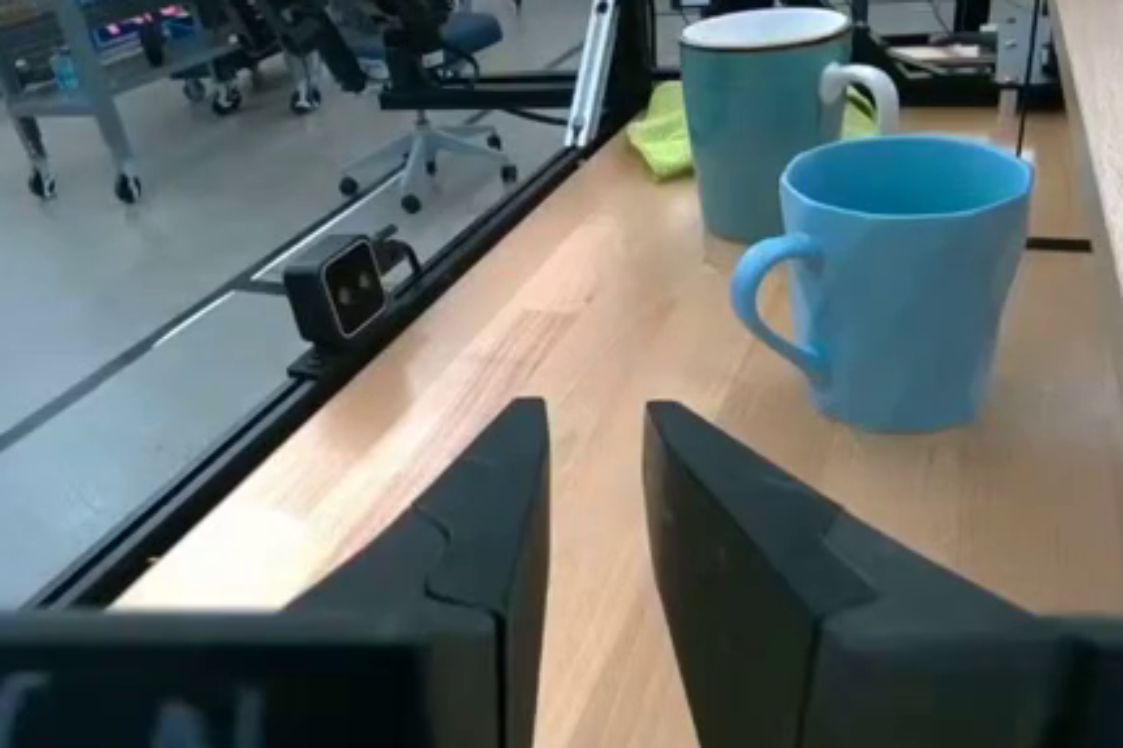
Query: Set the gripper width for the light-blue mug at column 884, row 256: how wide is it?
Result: 0.090 m, roughly.
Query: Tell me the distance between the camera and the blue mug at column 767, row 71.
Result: The blue mug at column 767, row 71 sits about 0.445 m away.
